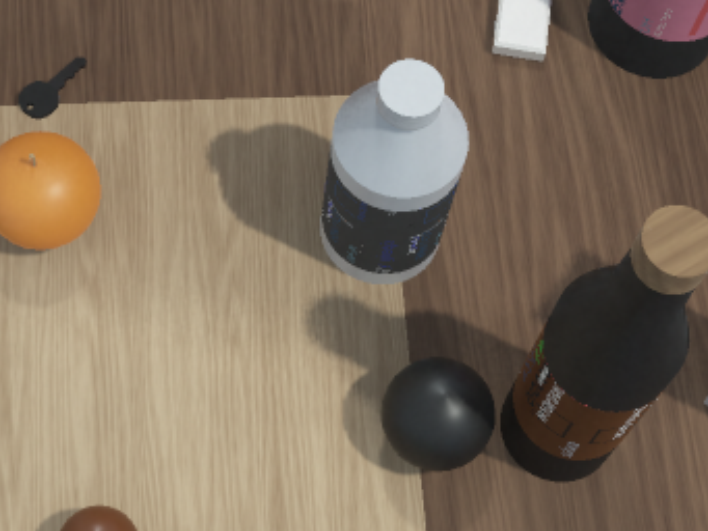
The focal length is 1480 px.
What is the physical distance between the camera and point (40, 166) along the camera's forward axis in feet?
2.440

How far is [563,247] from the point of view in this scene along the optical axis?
81.3cm

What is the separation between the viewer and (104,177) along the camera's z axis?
2.649 feet

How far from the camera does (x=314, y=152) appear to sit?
82.4cm

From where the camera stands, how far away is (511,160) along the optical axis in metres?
0.833

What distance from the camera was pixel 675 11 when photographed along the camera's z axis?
2.622 ft

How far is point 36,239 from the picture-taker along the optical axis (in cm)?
75.3
